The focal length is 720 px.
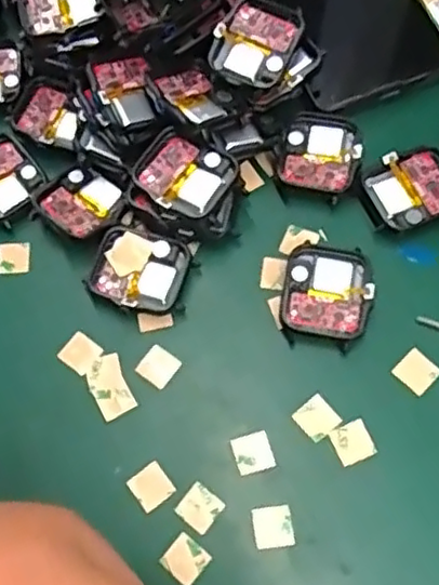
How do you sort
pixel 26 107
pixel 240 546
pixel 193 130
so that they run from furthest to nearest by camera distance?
1. pixel 26 107
2. pixel 193 130
3. pixel 240 546

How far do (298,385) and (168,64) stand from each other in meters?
0.167

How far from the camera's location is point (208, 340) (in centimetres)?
32.7

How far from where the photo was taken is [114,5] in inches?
13.70

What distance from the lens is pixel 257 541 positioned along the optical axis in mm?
294

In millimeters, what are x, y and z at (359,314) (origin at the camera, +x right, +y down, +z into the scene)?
(61, 9, 320)

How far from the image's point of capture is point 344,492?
0.301m

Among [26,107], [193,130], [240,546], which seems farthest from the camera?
[26,107]

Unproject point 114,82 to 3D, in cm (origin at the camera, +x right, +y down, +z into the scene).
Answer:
(-5.1, -10.1, 34.0)

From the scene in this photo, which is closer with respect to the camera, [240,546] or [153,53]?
[240,546]

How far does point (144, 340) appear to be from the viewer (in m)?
0.325

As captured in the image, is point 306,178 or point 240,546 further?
point 306,178

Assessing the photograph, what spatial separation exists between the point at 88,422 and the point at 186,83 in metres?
0.165

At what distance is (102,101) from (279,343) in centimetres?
13.9

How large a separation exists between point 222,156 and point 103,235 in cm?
6.6

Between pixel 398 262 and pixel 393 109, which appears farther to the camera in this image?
pixel 393 109

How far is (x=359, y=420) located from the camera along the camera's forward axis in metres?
0.310

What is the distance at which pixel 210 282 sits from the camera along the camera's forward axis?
0.339 metres

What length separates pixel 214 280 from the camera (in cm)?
33.9

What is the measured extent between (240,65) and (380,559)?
22.6 centimetres

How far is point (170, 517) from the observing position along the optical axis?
29.8 cm

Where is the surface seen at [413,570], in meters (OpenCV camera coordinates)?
(0.075, 0.108, 0.290)

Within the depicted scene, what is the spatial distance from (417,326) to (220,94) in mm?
141
